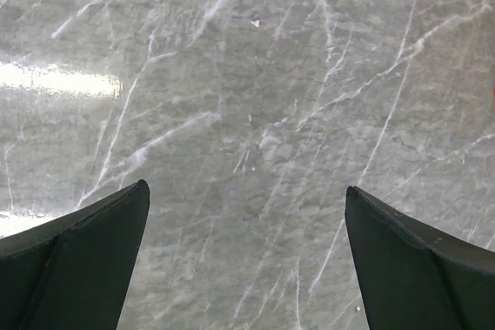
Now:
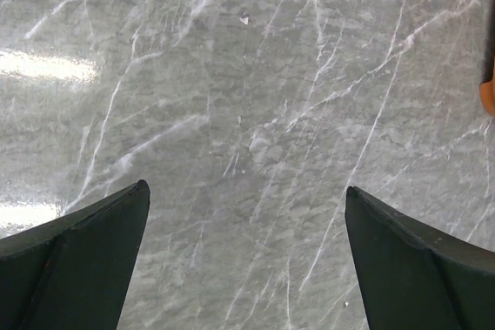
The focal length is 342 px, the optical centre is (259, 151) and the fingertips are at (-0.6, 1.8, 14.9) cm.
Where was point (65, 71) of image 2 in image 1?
[87, 68]
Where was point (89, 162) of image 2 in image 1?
[105, 154]
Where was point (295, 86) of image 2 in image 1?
[304, 87]
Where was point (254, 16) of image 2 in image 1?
[265, 19]
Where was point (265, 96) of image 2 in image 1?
[275, 95]
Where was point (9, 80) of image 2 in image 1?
[35, 75]
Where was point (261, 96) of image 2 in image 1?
[271, 95]
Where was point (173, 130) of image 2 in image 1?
[186, 126]
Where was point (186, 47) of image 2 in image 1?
[199, 47]
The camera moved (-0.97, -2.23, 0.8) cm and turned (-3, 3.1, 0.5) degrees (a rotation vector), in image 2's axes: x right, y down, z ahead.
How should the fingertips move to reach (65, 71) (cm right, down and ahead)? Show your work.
Match in image 1: (87, 68)
Lens distortion: small
Without the rotation = (87, 68) rotated by (3, -3.1, -0.5) degrees = (60, 48)
Disparity in y = 48 - 71 = -23 px
Pixels from centre = 48 - 151 = -103 px
Depth = (focal length * move down - pixels from centre * move ahead) / disparity = (342 * (-2.23) - (-103) * 0.8) / (-23) = (-762.66 - (-82.4)) / (-23) = -680.26 / (-23) = 29.6 cm
Right of the camera ~ -17.0 cm
Down from the camera ~ -7.0 cm
Offset = (right, down, depth) - fingertips = (-17.0, -7.0, 29.6) - (-0.6, 1.8, 14.9) = (-16.4, -8.8, 14.7) cm
Between the fingers? no
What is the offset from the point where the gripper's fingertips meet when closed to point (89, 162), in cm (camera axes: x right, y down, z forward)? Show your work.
Match in image 1: (105, 154)
Lens distortion: small
Without the rotation = (105, 154) rotated by (3, -3.1, -0.5) degrees = (82, 137)
Disparity in y = 137 - 162 = -25 px
Pixels from centre = 137 - 151 = -14 px
Depth = (focal length * move down - pixels from centre * move ahead) / disparity = (342 * (-2.23) - (-14) * 0.8) / (-25) = (-762.66 - (-11.2)) / (-25) = -751.46 / (-25) = 30.1 cm
Right of the camera ~ -15.2 cm
Down from the camera ~ 0.9 cm
Offset = (right, down, depth) - fingertips = (-15.2, 0.9, 30.1) - (-0.6, 1.8, 14.9) = (-14.6, -0.9, 15.2) cm
Between the fingers? no
